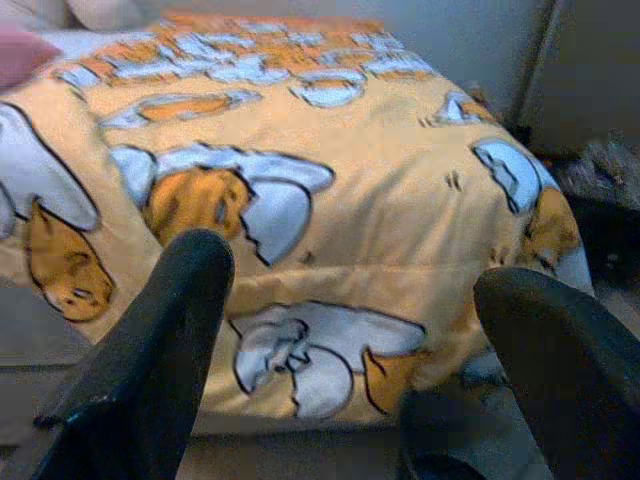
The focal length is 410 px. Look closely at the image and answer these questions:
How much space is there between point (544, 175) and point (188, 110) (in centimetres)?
53.1

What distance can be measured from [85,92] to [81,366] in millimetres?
763

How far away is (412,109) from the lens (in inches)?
25.59

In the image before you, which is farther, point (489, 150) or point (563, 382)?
point (489, 150)

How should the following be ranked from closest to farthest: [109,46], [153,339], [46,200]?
[153,339]
[46,200]
[109,46]

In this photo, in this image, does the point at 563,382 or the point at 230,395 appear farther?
the point at 230,395

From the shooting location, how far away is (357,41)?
108.8cm

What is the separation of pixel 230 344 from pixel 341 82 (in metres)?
0.50

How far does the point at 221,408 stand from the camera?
0.55 metres

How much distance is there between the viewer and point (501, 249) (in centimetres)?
54.1

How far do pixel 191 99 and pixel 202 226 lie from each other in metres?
0.28

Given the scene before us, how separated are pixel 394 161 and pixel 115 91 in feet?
1.64

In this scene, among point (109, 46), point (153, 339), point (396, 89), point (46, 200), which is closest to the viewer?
point (153, 339)

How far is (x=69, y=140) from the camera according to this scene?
0.48 meters

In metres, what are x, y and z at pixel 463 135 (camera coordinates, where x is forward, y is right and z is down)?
(0.588, 0.206, -0.152)

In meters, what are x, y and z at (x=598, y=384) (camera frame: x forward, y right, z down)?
(0.066, 0.045, 0.023)

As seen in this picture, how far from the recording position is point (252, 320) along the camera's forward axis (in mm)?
548

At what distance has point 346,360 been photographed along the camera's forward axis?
1.815ft

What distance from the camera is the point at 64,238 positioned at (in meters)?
0.48

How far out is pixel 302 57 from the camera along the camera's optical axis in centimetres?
91.2

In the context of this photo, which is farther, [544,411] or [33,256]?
[33,256]

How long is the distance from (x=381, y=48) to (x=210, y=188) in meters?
0.73

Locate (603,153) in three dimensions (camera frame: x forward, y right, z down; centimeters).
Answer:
(110.1, 77.0, -23.8)
